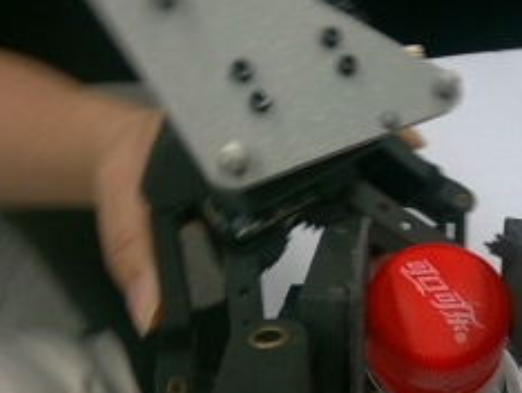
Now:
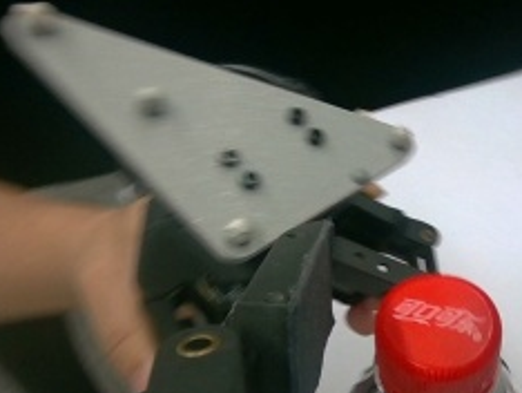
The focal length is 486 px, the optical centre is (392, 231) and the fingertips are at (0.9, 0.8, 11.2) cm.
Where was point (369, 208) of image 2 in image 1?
[403, 159]
